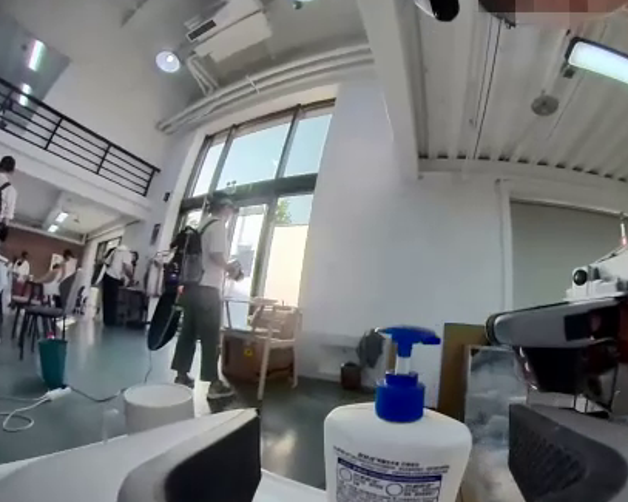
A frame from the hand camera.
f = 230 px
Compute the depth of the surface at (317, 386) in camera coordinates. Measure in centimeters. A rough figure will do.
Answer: 207 centimeters.
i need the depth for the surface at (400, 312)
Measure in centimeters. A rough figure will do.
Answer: 235 centimeters.
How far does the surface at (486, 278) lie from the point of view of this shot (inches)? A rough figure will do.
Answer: 81 inches.
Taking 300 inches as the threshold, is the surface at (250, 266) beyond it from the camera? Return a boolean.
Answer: False
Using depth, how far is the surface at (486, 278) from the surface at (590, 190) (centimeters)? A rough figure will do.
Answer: 196 centimeters.
